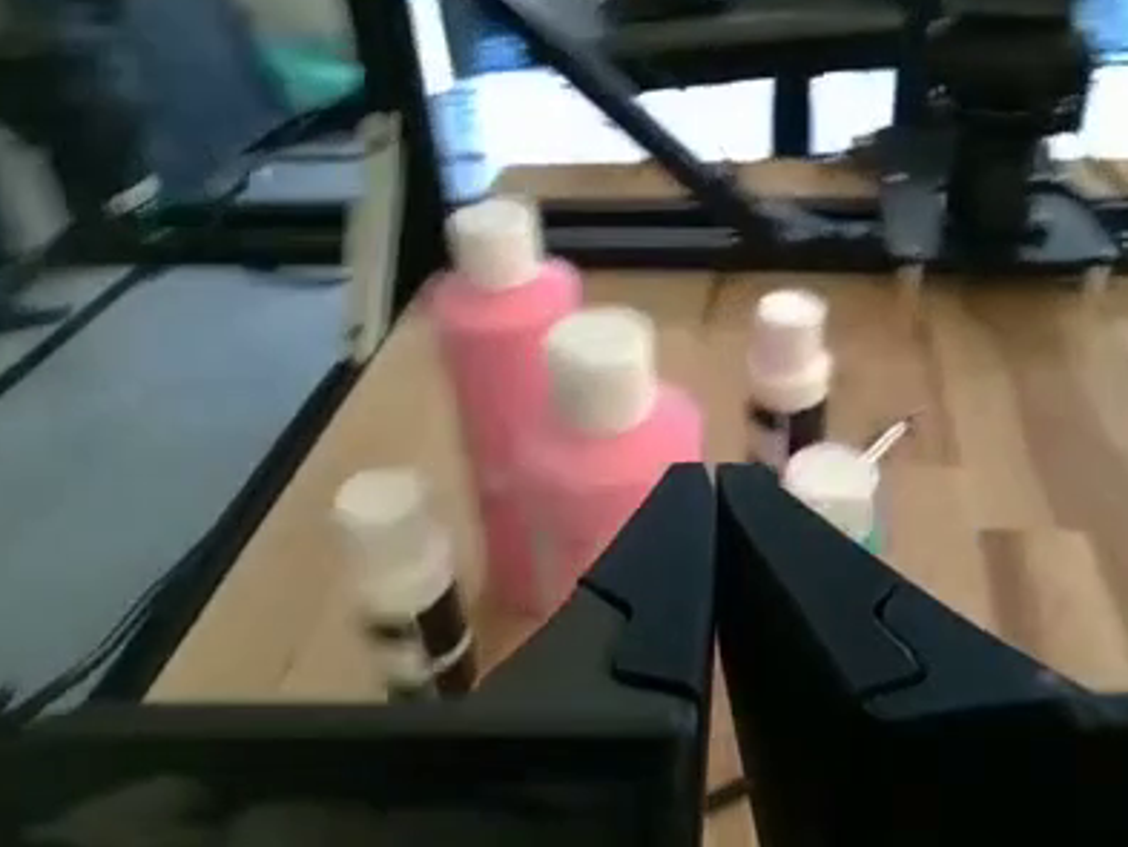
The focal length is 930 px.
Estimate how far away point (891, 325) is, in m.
0.53
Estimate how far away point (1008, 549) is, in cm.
38.2
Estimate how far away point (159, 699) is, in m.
0.35
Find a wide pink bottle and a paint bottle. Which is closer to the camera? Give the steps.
Wide pink bottle: at (621, 432), depth ≈ 23.6 cm
Paint bottle: at (403, 564), depth ≈ 29.0 cm
Compare the depths: 23.6 < 29.0
Closer to the camera: wide pink bottle
